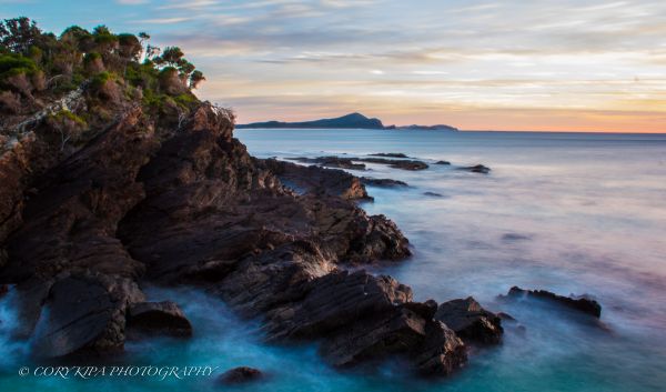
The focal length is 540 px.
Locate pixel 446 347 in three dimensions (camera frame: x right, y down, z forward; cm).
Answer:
(314, 416, 1492)

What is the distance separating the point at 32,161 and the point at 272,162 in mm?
27889

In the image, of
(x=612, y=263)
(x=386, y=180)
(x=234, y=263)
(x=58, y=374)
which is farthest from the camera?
(x=386, y=180)

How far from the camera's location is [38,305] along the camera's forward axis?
54.7 feet

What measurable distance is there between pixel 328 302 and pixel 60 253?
1017 centimetres

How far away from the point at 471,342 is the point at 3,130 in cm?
2064

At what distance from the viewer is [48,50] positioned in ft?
115

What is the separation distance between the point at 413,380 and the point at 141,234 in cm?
1358

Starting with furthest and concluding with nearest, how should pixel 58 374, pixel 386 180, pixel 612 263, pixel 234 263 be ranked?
1. pixel 386 180
2. pixel 612 263
3. pixel 234 263
4. pixel 58 374

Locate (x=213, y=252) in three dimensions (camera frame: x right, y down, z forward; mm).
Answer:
(-4629, 2196, 21000)

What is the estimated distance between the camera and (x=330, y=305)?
640 inches

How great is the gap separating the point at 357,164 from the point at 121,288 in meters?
58.5

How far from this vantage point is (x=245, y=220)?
23.6 meters

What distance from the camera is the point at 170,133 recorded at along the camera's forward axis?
3170cm

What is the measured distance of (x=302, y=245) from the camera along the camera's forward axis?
21.3 m

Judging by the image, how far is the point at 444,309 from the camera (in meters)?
17.9

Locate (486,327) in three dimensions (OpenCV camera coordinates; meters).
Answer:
(4.78, 4.08, 16.84)

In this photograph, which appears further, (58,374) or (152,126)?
(152,126)

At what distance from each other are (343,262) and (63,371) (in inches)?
528

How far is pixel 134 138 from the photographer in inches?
998

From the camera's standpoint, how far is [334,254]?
24.5 metres

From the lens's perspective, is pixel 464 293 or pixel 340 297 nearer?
pixel 340 297
